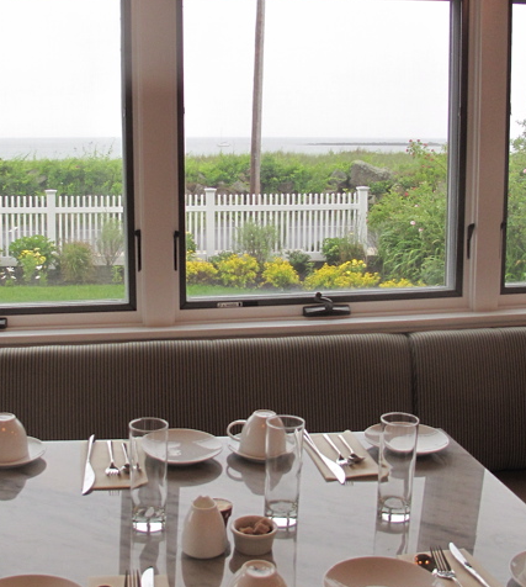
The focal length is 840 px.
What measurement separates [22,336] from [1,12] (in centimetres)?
118

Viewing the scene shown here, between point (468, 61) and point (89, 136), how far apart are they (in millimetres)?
1524

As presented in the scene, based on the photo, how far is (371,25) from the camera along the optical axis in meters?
3.32

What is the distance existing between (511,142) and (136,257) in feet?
5.28

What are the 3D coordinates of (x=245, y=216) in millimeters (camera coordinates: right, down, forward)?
(-68, -302, 3278)

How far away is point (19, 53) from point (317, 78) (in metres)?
1.14

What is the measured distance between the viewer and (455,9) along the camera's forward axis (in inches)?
132

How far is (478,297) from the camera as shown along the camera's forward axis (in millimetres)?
3409

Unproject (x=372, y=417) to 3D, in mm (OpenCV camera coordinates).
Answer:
(379, 429, 2911)

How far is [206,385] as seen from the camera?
9.23 ft

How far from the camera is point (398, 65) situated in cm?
337

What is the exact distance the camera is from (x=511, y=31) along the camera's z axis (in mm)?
3405

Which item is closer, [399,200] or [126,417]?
[126,417]

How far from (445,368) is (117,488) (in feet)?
4.91

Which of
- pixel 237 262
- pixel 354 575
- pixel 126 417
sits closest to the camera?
pixel 354 575

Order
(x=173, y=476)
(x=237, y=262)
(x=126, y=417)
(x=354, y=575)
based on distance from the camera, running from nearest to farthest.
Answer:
(x=354, y=575) < (x=173, y=476) < (x=126, y=417) < (x=237, y=262)

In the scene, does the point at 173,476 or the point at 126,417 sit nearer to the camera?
the point at 173,476

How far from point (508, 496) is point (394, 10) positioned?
215 centimetres

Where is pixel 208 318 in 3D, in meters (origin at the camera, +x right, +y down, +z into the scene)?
(-0.21, 0.10, 3.19)

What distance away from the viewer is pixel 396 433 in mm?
1614

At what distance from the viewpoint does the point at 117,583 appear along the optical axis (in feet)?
4.57

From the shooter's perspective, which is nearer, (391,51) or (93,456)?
(93,456)

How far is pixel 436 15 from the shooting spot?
3365 mm
